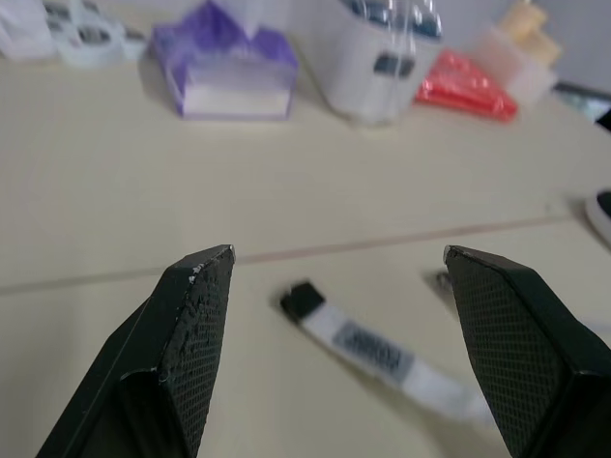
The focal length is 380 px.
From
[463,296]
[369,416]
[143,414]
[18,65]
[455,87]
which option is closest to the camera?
[143,414]

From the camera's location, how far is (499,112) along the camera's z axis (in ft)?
1.71

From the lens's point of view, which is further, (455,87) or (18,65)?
(455,87)

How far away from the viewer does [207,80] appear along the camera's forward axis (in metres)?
0.31

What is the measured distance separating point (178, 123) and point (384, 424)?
28.5cm

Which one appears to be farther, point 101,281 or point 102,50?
point 102,50

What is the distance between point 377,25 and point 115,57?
0.825ft

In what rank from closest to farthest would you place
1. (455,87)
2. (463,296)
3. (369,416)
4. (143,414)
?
(143,414), (463,296), (369,416), (455,87)

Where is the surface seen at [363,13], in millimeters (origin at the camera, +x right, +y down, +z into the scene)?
(55, -207, 363)

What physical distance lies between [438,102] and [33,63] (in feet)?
1.45

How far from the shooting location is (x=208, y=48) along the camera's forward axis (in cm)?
30.7

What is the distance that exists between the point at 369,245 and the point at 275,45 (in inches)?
7.90

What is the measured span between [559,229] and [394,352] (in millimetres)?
274

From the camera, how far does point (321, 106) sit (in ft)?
1.42

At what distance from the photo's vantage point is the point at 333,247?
264 millimetres

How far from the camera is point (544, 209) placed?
0.40 metres

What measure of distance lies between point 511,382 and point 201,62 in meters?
0.31

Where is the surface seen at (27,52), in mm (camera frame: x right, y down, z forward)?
(-234, -149, 319)

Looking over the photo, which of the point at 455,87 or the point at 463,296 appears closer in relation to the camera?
the point at 463,296

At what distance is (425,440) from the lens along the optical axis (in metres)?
0.18

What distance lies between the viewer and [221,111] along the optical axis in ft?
1.09

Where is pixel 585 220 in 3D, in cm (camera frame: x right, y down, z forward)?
(29.7, -0.9, 40.0)

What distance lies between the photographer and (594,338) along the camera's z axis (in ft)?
0.20
